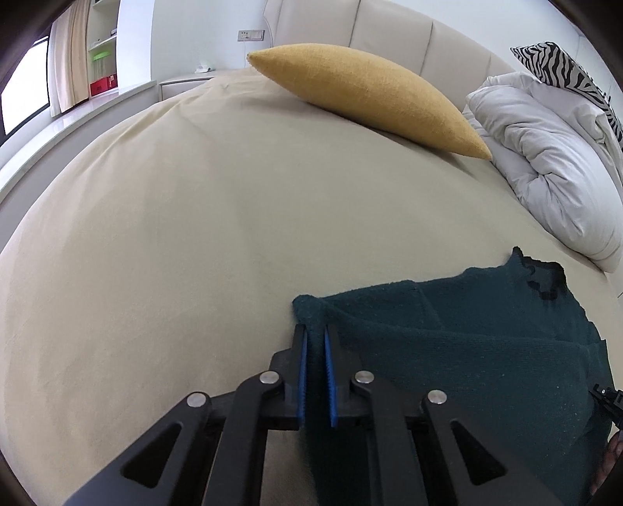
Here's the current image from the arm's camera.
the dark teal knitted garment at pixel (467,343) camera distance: 5 in
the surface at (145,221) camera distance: 5 in
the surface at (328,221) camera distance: 6 in
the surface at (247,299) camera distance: 5 in
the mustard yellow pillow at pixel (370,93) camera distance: 11 in
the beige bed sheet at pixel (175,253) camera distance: 5 in
